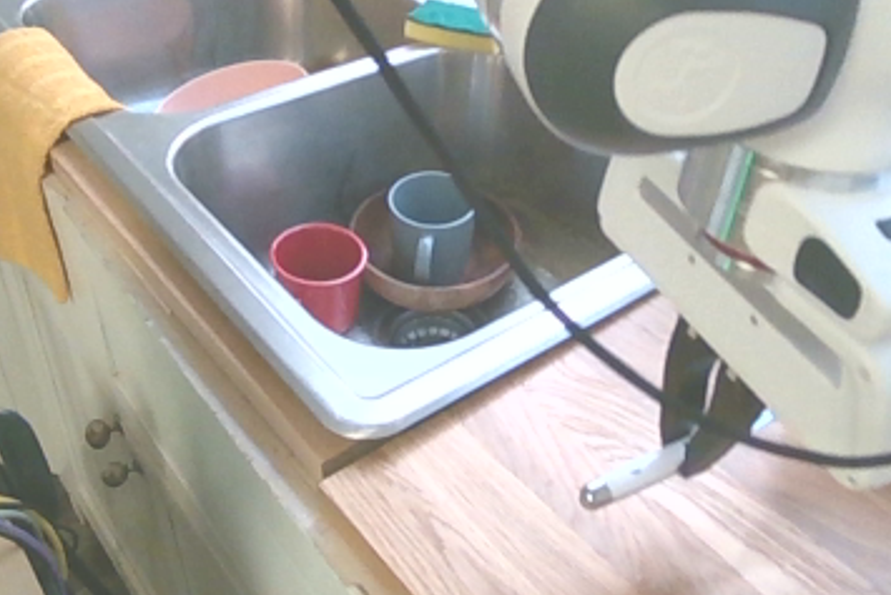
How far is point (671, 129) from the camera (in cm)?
32.5
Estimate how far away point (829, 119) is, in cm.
35.6
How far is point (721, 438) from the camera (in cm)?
49.5
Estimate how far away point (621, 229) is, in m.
0.514
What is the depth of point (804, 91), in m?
0.325
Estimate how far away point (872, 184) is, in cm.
37.1
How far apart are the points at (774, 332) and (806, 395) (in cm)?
2.9
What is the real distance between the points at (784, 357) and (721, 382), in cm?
6.0
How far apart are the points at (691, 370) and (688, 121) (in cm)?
20.7
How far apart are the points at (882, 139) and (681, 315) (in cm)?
15.6
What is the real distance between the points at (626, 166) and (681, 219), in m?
0.044
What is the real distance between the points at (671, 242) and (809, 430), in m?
0.107
